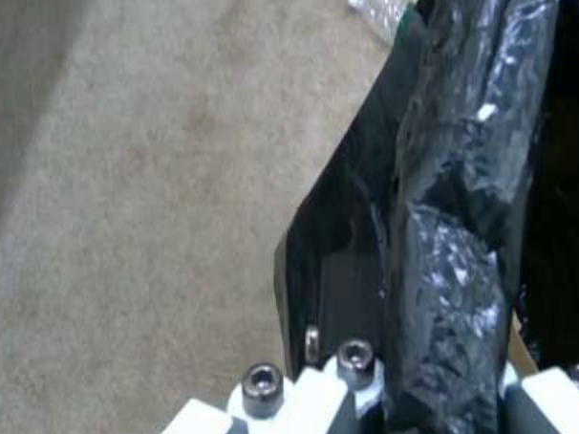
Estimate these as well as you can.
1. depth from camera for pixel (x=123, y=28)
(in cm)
68.0 cm
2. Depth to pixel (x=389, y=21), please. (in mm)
718 mm
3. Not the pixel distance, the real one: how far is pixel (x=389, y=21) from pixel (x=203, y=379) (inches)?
18.9 in
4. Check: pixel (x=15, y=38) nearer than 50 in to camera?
yes
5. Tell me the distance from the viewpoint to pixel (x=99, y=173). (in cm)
59.7 cm
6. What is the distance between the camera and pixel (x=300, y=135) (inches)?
25.8 in
